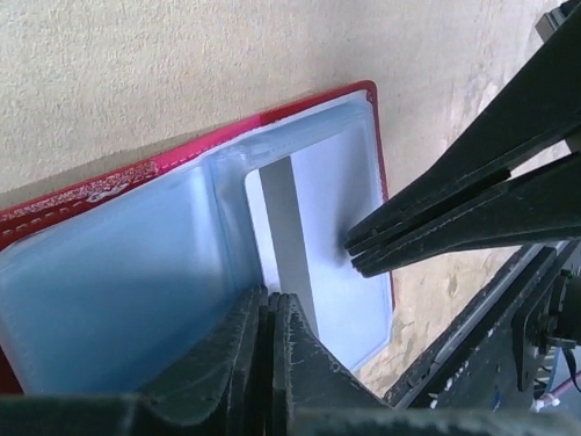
<question>Say the depth of the surface at column 72, row 93.</question>
<answer>110mm</answer>
<question>Which is further off, the surface at column 307, row 167 or the surface at column 9, row 187?</question>
<answer>The surface at column 307, row 167</answer>
<question>Camera distance of the surface at column 441, row 126?</question>
<answer>254mm</answer>
<question>Kindly provide the distance between the surface at column 72, row 93 and the surface at column 278, row 344.</question>
<answer>71mm</answer>
<question>Estimate depth: the surface at column 5, row 94.</question>
<answer>100mm</answer>
<question>is the surface at column 278, row 344 behind the surface at column 289, row 44 depth-wise
True or false?</question>
<answer>False</answer>
